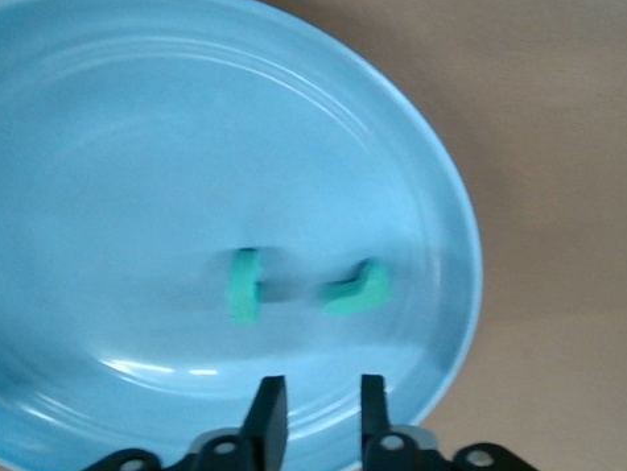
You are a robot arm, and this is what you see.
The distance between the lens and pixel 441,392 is 18.8 cm.
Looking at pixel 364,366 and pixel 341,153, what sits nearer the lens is pixel 341,153.
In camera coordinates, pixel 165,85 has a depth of 15.2 cm.
